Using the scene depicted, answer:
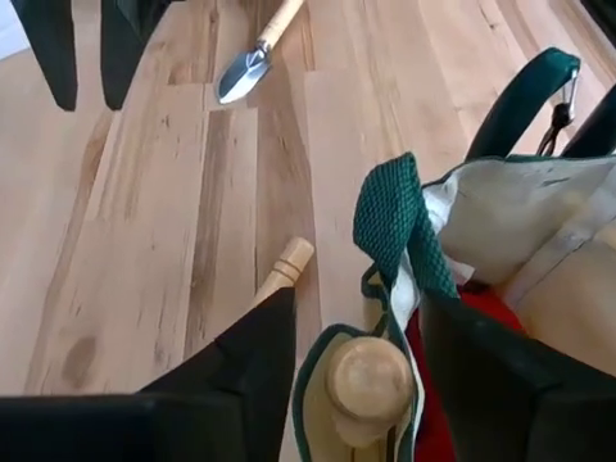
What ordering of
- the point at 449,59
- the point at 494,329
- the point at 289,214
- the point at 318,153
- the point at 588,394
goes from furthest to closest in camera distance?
1. the point at 449,59
2. the point at 318,153
3. the point at 289,214
4. the point at 494,329
5. the point at 588,394

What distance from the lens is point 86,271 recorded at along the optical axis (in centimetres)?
30.0

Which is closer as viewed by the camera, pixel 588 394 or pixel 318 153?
pixel 588 394

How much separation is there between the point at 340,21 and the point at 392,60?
0.286 ft

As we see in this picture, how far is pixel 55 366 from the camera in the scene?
263 millimetres

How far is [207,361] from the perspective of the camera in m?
0.07

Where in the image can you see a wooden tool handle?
[356,377]

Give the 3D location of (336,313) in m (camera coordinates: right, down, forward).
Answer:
(0.019, 0.054, 0.272)

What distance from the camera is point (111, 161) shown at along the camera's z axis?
0.36 meters

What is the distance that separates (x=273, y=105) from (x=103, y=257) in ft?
0.64

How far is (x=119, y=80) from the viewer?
0.19 m

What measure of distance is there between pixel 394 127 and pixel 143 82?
0.25 metres

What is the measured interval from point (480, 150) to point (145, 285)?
236mm

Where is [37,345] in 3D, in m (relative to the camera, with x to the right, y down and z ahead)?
(-0.173, 0.074, 0.271)

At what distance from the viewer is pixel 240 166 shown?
347mm

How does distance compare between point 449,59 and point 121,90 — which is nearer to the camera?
point 121,90

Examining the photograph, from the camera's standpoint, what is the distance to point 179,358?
0.26 metres

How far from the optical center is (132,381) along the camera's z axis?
0.838ft
